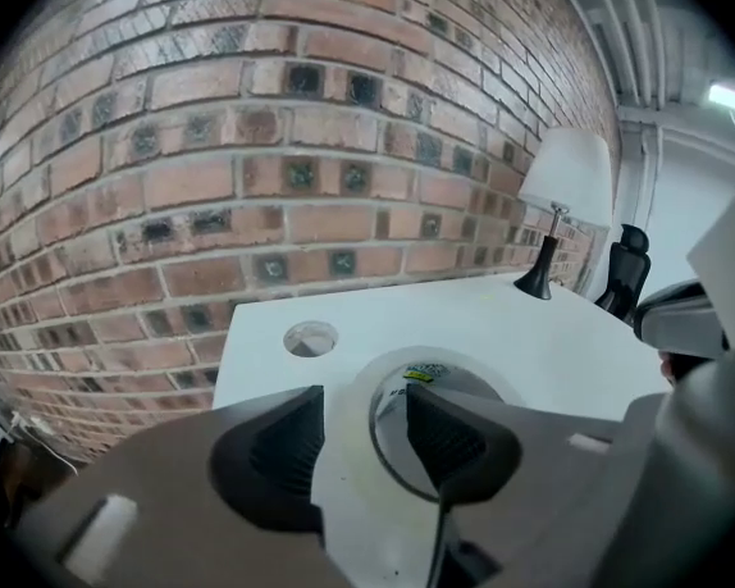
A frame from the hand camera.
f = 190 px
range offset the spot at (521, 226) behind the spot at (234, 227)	0.222 metres
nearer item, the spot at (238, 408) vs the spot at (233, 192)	the spot at (238, 408)
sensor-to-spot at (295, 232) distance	0.230 metres
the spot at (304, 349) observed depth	0.186 metres
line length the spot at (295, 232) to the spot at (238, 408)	0.213 metres
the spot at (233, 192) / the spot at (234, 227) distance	0.040 metres
